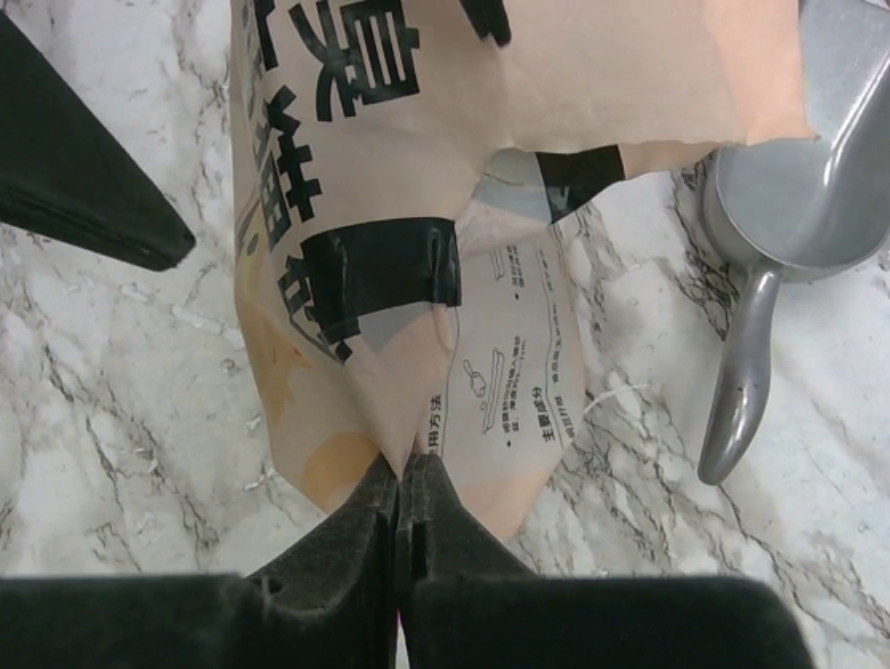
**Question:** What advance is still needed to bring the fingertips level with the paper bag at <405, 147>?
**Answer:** 1.4 inches

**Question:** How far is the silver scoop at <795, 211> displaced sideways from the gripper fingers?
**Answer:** Right: 7.2 inches

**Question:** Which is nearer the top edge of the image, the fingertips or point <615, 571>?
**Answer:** The fingertips

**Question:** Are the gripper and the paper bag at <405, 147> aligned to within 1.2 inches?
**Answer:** No

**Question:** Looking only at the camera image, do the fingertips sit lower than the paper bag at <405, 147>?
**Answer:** Yes

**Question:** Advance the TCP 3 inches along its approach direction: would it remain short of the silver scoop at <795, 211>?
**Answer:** Yes

